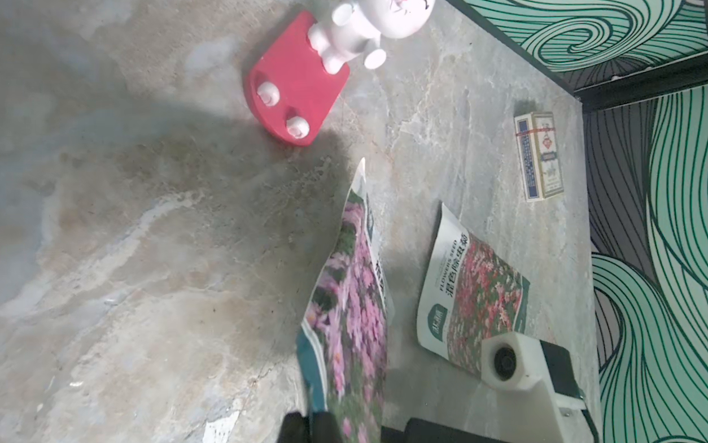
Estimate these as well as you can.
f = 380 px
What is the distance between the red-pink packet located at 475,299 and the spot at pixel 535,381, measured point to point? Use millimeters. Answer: Roughly 108 mm.
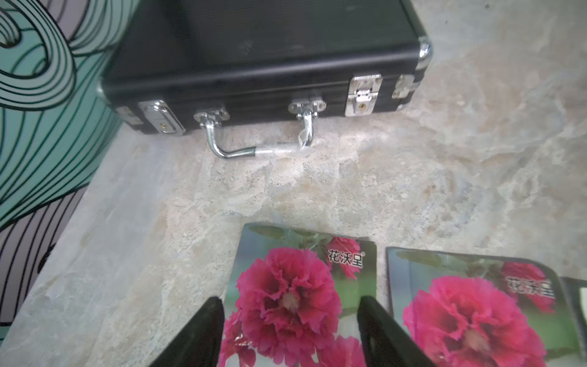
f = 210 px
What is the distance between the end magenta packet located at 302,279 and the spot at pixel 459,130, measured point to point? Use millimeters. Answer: Roughly 201 mm.
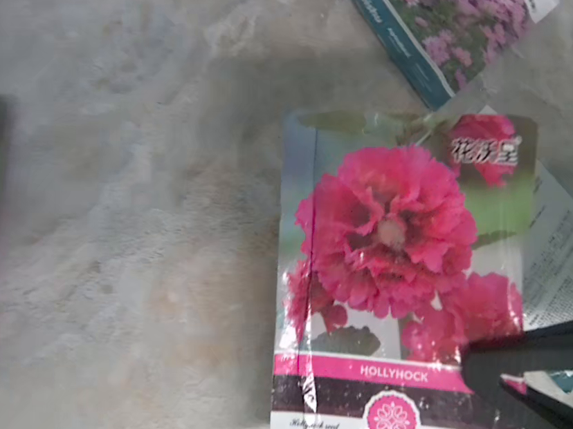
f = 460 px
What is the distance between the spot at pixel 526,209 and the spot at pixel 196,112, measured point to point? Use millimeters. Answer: Roughly 194 mm.
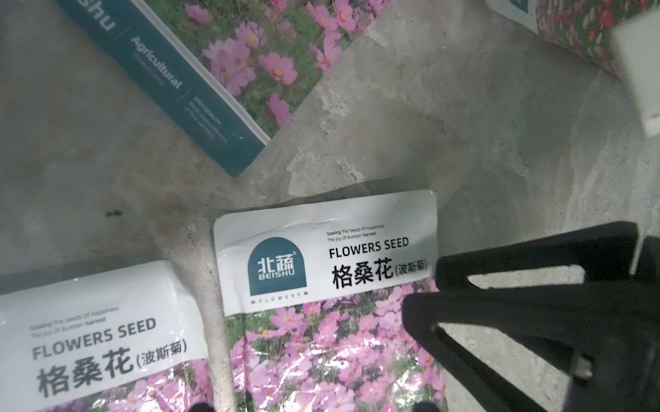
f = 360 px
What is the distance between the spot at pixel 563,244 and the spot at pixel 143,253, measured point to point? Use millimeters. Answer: Roughly 178 mm.
